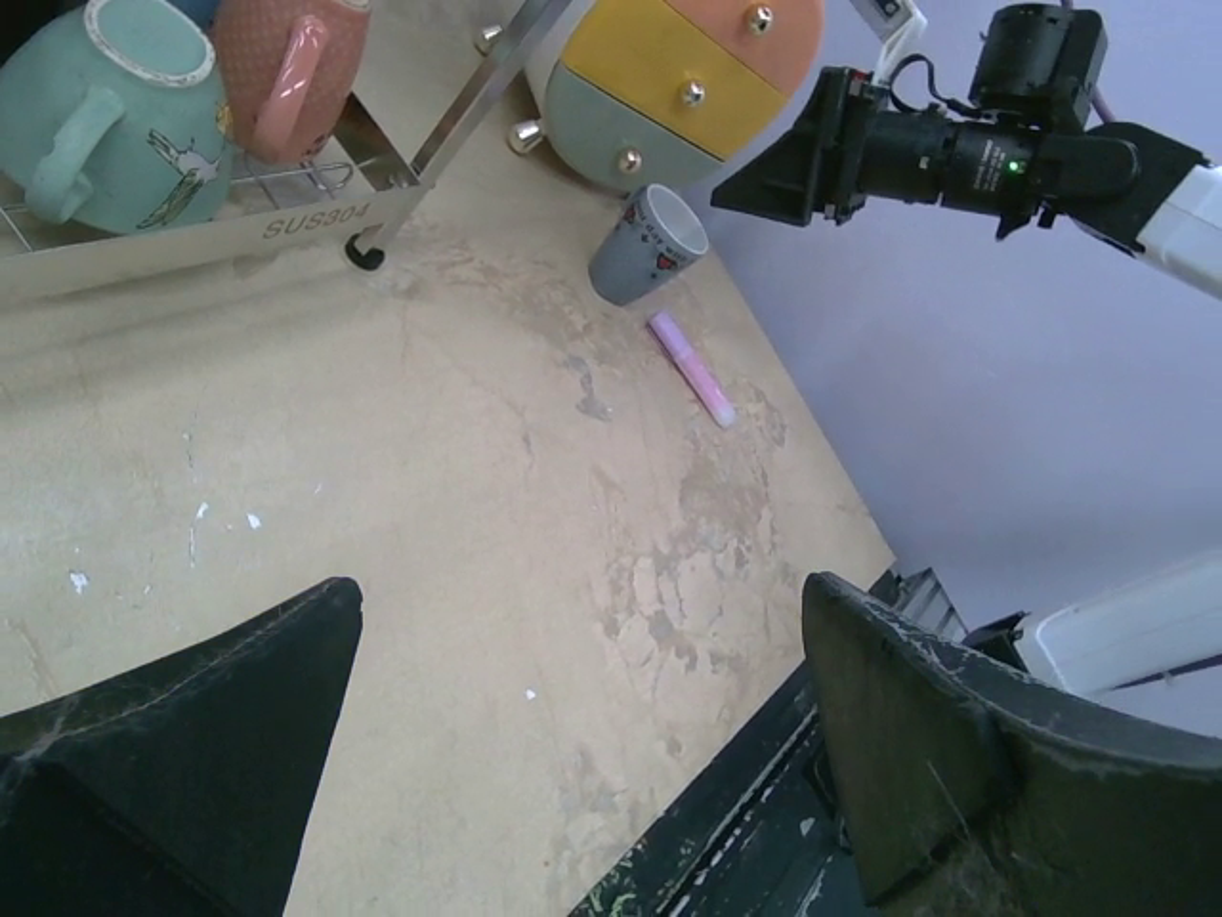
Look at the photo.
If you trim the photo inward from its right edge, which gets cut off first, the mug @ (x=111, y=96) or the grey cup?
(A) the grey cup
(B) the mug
(A) the grey cup

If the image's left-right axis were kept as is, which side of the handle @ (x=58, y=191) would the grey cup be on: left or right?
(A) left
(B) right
(B) right

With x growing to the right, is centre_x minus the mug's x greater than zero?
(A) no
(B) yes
(B) yes

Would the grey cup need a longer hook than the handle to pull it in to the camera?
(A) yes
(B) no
(A) yes

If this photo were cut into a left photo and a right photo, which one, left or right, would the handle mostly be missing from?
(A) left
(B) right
(B) right

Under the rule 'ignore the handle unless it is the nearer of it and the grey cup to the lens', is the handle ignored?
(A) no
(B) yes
(A) no

